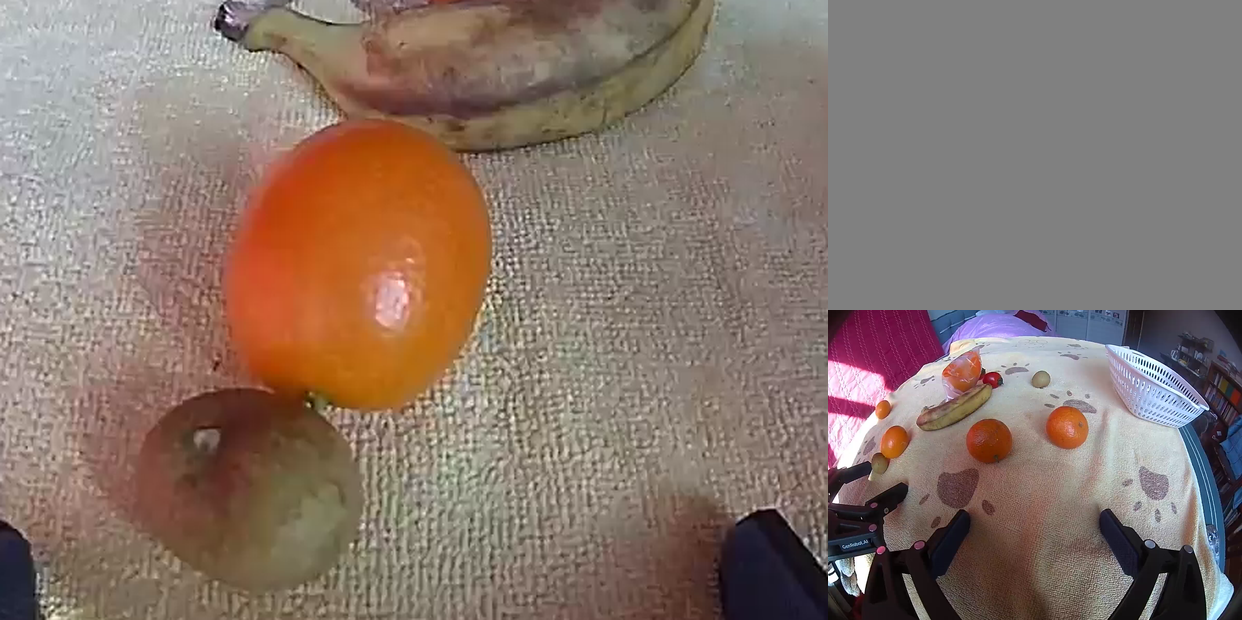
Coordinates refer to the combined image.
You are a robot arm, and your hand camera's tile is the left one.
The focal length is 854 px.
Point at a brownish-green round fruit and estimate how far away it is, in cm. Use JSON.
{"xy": [251, 489], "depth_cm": 9.8}
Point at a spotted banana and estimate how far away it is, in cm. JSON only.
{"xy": [508, 48], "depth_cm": 14.6}
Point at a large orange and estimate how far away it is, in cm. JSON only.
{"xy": [358, 264], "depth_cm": 10.4}
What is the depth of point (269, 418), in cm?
10.4
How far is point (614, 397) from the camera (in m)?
0.125
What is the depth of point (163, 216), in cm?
15.2
